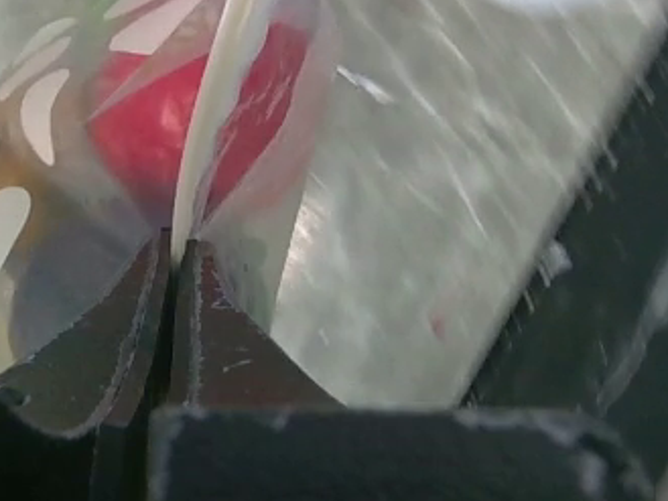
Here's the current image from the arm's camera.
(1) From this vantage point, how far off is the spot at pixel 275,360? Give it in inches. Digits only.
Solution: 3.6
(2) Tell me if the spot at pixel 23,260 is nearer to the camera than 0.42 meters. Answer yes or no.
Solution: Yes.
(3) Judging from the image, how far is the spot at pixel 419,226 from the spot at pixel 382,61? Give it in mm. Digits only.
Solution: 85
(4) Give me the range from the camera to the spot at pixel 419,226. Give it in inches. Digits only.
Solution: 16.4
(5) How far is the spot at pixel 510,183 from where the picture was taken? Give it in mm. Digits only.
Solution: 421
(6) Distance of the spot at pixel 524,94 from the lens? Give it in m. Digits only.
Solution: 0.412
